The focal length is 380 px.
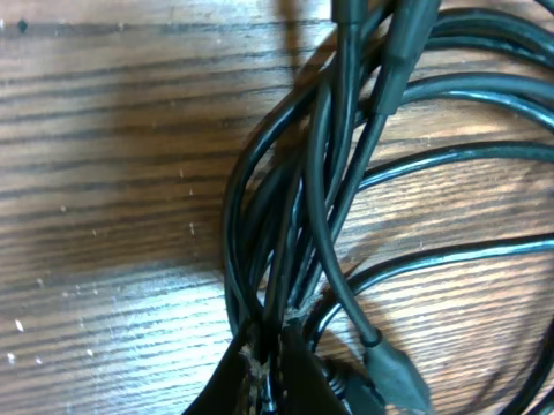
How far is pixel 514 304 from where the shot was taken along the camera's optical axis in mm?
131

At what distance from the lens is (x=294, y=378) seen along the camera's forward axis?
0.211 ft

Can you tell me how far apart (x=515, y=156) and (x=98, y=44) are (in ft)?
0.371

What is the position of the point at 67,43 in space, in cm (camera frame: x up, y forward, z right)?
(3.7, 8.3, -4.7)

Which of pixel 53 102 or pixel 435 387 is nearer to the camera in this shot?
pixel 53 102

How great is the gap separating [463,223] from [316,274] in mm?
52

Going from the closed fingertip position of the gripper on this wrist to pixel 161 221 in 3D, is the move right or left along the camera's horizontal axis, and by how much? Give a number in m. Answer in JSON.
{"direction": "left", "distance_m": 0.030}

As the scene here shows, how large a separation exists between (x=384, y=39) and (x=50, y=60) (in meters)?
0.076

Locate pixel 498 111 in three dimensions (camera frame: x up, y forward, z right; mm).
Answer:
(28, 107, 63)

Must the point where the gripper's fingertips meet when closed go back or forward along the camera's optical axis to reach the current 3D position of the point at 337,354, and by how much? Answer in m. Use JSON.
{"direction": "forward", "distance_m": 0.027}

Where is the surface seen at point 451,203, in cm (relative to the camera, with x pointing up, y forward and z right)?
(0.1, 11.3, 5.3)

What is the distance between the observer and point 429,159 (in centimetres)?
10.5

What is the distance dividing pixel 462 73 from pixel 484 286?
0.072 m

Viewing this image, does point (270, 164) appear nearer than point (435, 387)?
Yes

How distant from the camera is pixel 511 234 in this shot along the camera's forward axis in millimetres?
121

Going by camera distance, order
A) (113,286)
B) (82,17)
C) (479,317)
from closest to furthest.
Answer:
(82,17)
(113,286)
(479,317)

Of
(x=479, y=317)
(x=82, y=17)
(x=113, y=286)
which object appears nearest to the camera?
(x=82, y=17)

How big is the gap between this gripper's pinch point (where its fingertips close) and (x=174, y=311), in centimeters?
3.2

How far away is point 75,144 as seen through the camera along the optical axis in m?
0.090

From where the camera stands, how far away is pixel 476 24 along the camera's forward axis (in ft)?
0.307

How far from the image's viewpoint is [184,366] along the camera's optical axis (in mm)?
114

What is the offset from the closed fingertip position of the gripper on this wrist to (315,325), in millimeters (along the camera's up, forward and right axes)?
(-1, 15, 12)

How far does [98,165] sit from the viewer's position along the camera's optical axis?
0.092m

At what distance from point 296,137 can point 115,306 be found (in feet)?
0.223

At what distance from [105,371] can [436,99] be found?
0.123 meters

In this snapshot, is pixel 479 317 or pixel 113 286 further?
pixel 479 317

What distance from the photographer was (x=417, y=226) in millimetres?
114
